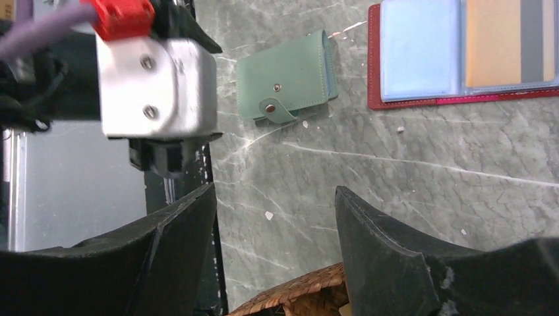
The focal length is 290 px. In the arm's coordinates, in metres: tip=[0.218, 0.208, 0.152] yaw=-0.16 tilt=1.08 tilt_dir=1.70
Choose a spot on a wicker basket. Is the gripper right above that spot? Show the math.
Wicker basket: pixel (307, 303)
Going straight down, the gripper lands at: (350, 194)
Error right in the picture ≈ -0.024 m
Error up in the picture ≈ -0.087 m
Picture right, in the arm's axes = (cos(yaw), sin(yaw)) = (cos(-0.16), sin(-0.16)) = (0.987, -0.159)
Picture up, in the arm's axes = (-sin(yaw), cos(yaw)) = (0.159, 0.987)
Move = error right * picture right + error up * picture up = -0.024 * (0.987, -0.159) + (-0.087) * (0.159, 0.987) = (-0.038, -0.082) m
Goal = tip + move = (0.218, 0.208) + (-0.038, -0.082) = (0.180, 0.126) m
Distance to move = sqrt((-0.038)^2 + (-0.082)^2) = 0.090 m
Lined up (within 0.02 m)? 0.090 >= 0.02, so no
